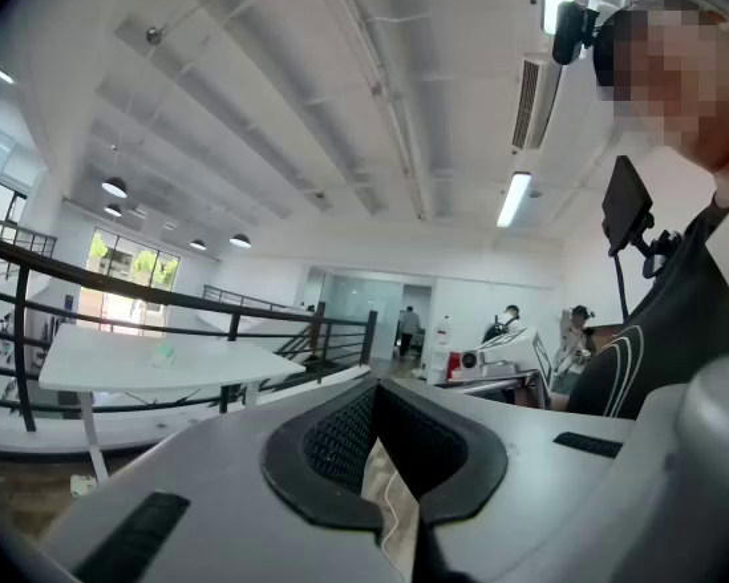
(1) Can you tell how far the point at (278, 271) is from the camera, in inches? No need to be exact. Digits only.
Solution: 226
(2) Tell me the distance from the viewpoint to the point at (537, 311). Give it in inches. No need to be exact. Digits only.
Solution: 120
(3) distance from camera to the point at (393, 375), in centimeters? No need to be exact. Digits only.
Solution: 430
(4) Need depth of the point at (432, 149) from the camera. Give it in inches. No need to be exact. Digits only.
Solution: 96
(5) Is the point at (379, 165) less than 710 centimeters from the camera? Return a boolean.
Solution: true
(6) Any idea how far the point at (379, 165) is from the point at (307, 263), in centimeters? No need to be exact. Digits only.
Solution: 319
